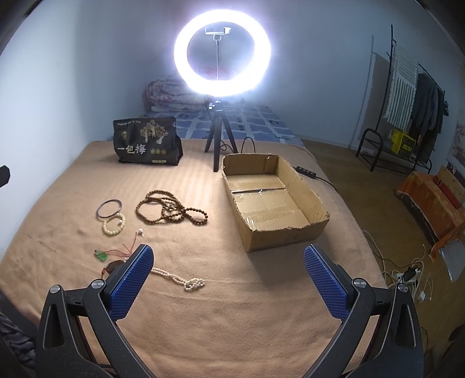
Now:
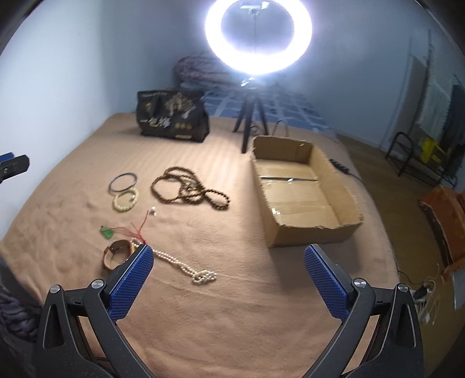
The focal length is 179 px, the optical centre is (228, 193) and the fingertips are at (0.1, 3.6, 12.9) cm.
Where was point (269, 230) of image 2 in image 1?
[245, 237]
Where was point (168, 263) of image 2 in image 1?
[160, 276]
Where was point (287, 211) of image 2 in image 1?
[260, 219]
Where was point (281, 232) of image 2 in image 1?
[255, 237]
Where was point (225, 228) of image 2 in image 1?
[206, 240]
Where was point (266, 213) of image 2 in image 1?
[241, 223]
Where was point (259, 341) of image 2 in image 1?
[252, 334]
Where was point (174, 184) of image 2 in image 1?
[156, 206]
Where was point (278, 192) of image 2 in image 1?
[250, 203]
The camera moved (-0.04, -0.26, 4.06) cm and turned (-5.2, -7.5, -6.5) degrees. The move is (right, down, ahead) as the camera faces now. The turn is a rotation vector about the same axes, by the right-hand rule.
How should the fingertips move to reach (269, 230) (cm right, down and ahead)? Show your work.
In image 1: (245, 237)
Lens distortion: small
With the camera's turn undone = (245, 237) rotated by (5.2, 7.5, 6.5) degrees = (264, 224)
Disparity in y = 224 - 230 = -6 px, too small to triangulate
Depth by eye ≈ 25.7 cm
Right of the camera ≈ 6.0 cm
Down from the camera ≈ 5.5 cm
Offset = (right, down, depth) - fingertips = (6.0, 5.5, 25.7) - (0.1, 3.6, 12.9) = (5.9, 1.9, 12.8) cm
Would the fingertips close on that exact spot? no
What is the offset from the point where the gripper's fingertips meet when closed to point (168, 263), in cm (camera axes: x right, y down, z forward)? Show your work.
In image 1: (160, 276)
Lens distortion: too large to triangulate
Depth by eye ≈ 23.8 cm
Right of the camera ≈ -8.9 cm
Down from the camera ≈ 10.2 cm
Offset = (right, down, depth) - fingertips = (-8.9, 10.2, 23.8) - (0.1, 3.6, 12.9) = (-9.0, 6.6, 10.9) cm
Would the fingertips close on that exact spot? no
